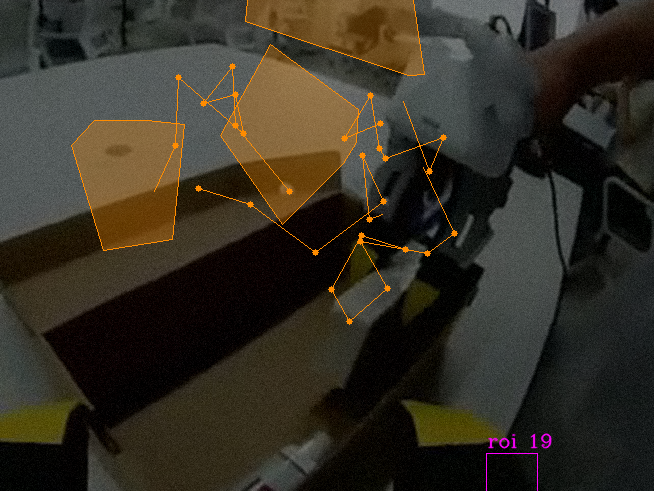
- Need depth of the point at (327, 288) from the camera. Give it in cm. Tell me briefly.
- Approximately 42.0 cm.
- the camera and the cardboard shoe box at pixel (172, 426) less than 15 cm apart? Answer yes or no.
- No
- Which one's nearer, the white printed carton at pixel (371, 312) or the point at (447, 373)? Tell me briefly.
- The white printed carton at pixel (371, 312), by the look of it.
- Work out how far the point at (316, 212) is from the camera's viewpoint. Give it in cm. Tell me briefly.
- Roughly 38.1 cm from the viewpoint.
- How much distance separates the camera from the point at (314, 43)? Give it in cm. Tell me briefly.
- The depth is 478.7 cm.
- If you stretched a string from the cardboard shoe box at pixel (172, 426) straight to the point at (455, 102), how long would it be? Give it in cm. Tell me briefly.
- I get 26.5 cm.
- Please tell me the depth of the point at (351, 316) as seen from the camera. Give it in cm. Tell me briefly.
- It's 26.4 cm away.
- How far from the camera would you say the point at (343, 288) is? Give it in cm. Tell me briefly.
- 42.5 cm from the camera.
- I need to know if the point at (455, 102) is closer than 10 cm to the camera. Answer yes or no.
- No
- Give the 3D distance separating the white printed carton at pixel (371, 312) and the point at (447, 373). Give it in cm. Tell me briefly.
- roughly 14.5 cm
